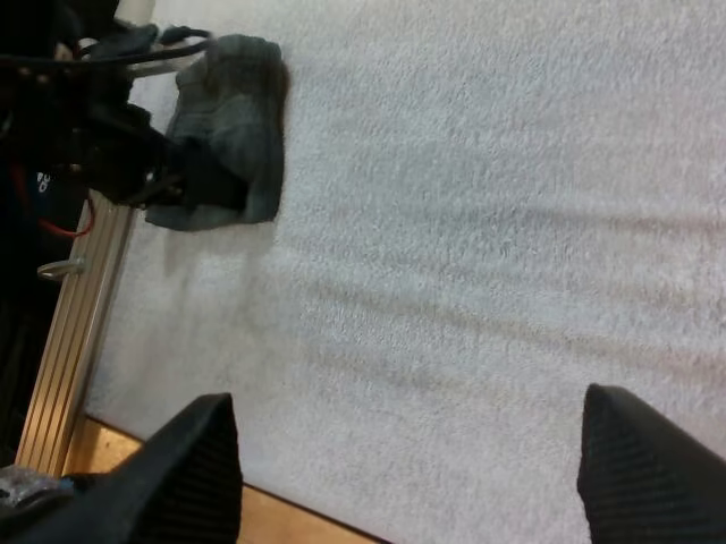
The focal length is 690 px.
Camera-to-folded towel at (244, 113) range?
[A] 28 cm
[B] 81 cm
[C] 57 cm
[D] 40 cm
[C] 57 cm

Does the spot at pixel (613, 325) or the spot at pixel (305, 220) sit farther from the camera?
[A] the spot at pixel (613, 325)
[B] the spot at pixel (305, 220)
[B] the spot at pixel (305, 220)

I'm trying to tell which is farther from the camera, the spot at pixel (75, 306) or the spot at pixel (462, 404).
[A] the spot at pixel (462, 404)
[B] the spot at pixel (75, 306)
[B] the spot at pixel (75, 306)

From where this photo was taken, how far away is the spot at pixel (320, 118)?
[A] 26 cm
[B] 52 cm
[B] 52 cm

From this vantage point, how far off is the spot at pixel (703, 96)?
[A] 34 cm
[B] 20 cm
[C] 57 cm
[A] 34 cm

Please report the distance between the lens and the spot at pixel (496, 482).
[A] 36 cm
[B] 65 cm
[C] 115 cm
[A] 36 cm

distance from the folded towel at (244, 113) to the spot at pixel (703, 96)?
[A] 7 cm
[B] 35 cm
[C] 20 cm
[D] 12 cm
[B] 35 cm

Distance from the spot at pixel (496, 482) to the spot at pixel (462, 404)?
5 cm.

